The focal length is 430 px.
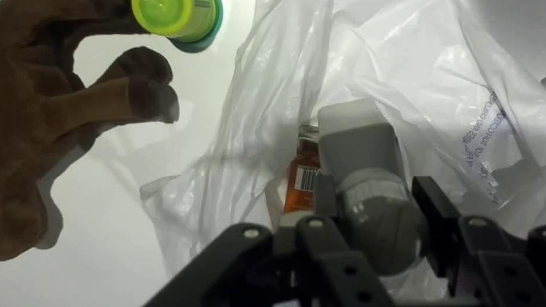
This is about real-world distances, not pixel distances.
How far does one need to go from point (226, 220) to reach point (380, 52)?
157 millimetres

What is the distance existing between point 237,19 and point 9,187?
0.200m

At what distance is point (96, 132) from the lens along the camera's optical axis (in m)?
0.352

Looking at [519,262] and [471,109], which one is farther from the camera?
[471,109]

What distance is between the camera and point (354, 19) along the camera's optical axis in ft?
0.976

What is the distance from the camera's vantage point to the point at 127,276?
1.265 ft

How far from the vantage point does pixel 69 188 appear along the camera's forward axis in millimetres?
372

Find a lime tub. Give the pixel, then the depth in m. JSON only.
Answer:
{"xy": [176, 7], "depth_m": 0.263}

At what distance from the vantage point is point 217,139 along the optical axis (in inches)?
12.15

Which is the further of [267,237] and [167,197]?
[167,197]

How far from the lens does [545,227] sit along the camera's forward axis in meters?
0.121

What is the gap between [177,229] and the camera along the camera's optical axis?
0.303m

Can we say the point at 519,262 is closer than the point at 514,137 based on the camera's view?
Yes

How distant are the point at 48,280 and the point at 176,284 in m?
0.355

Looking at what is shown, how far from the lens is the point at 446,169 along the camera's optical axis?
302mm

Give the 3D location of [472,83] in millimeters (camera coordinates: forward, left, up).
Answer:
(286, -136, 48)

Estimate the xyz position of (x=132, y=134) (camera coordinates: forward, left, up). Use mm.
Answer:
(352, 113, 15)

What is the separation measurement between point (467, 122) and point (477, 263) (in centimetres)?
21.7
